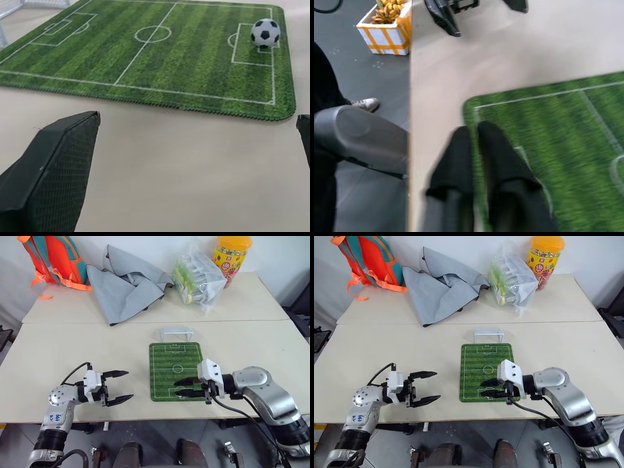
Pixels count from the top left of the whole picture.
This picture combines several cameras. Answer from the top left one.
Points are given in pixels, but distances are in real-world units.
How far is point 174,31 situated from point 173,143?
5.58 inches

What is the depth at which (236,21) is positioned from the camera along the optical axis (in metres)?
0.274

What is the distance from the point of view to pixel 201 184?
0.439ft

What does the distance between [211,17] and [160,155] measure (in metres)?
0.186

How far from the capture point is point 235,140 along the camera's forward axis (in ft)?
0.505

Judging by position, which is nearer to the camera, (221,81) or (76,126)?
(76,126)

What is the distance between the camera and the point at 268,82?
190mm

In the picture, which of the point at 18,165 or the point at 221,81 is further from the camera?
the point at 221,81

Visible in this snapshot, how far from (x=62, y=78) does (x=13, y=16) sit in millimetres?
174

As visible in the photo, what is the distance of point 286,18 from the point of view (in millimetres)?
277

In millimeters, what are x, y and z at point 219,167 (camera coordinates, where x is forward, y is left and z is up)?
(141, -31, -24)

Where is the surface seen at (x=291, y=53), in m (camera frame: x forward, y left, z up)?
(0.221, -0.106, 0.049)

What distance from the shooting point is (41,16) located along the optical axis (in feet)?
1.070

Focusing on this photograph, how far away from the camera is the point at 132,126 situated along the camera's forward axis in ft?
0.559

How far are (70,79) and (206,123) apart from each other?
0.105m

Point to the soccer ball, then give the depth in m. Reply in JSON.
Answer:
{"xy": [265, 32], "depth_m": 0.220}

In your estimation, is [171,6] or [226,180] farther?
[171,6]

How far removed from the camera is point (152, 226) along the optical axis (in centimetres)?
12.0
